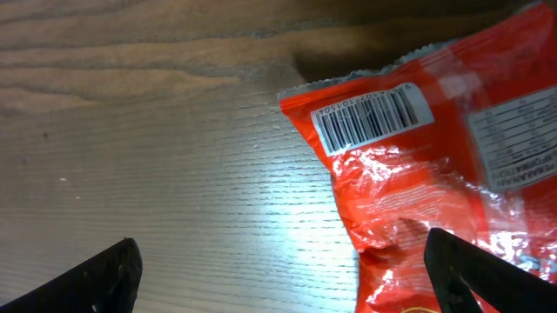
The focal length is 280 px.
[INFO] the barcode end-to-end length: 0.044 m
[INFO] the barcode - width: 0.020 m
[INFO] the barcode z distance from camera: 0.113 m
